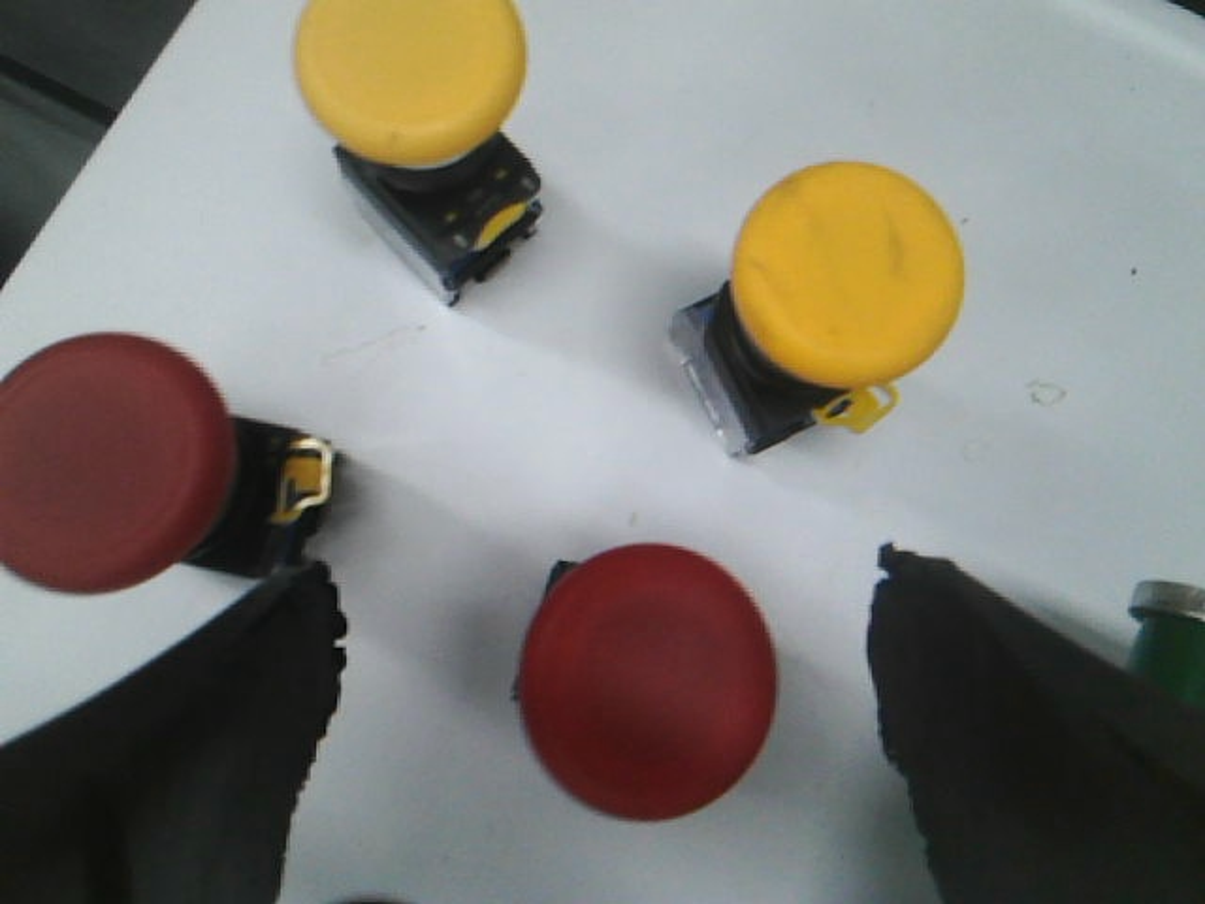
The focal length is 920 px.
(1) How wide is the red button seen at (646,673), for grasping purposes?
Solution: 3.8 centimetres wide.
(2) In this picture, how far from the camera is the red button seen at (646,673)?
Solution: 13.4 centimetres from the camera.
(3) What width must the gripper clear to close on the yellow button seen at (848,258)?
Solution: I'd say 3.8 centimetres.
